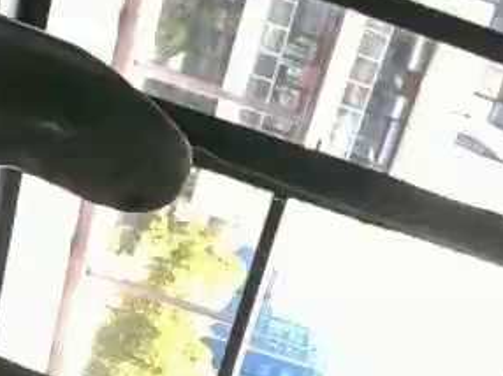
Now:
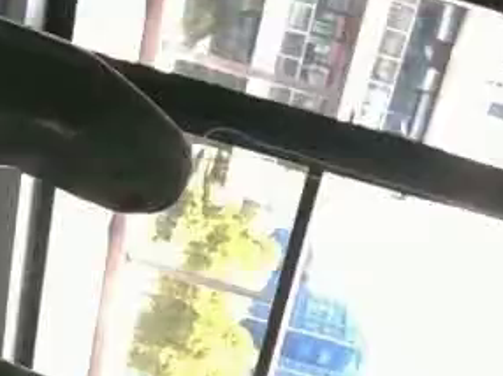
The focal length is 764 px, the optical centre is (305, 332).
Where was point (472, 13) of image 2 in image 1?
[441, 46]
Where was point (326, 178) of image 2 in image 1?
[291, 202]
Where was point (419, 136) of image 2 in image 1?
[386, 164]
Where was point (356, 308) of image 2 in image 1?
[318, 329]
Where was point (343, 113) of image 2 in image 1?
[311, 139]
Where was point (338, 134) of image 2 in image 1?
[304, 160]
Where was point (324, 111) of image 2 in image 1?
[292, 136]
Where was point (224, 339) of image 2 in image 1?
[183, 356]
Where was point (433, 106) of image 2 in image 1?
[401, 134]
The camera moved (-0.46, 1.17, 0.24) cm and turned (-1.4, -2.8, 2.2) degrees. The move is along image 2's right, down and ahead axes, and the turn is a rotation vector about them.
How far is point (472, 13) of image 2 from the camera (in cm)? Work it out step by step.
Match in image 1: (441, 46)
Lens distortion: small
Without the rotation = (441, 46) rotated by (1.4, 2.8, -2.2) degrees = (470, 16)
Parallax in y = 16 - 13 = 3 px, too small to triangulate
Depth by eye ≈ 256.6 cm
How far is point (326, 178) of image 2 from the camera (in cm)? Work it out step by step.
Match in image 1: (291, 202)
Lens distortion: small
Without the rotation = (291, 202) rotated by (1.4, 2.8, -2.2) degrees = (323, 183)
Parallax in y = 183 - 178 = 5 px, too small to triangulate
Depth by eye ≈ 279.6 cm
